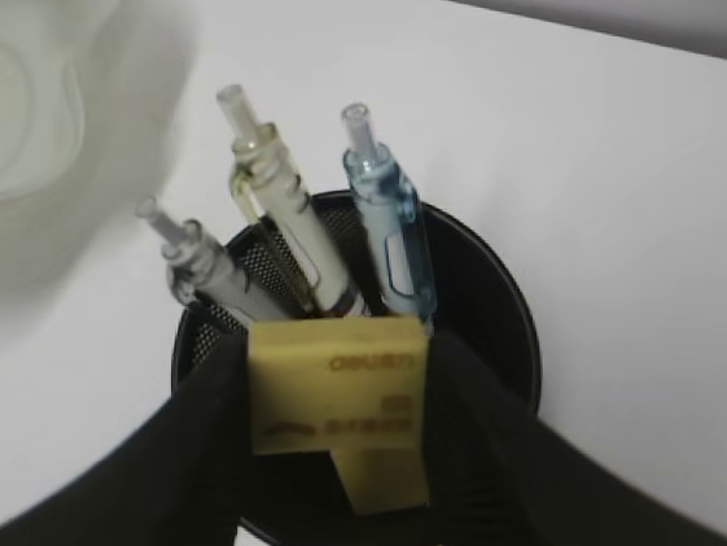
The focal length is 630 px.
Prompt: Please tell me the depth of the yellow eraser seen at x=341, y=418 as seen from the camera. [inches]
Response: 4.5 inches.

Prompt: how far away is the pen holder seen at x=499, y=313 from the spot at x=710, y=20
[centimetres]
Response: 16.0 centimetres.

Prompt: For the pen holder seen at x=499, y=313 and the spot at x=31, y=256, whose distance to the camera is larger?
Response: The spot at x=31, y=256.

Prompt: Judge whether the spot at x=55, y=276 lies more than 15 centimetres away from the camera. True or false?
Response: True.

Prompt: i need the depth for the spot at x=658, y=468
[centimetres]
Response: 21.4 centimetres.

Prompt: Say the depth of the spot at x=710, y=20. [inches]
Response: 9.3 inches.

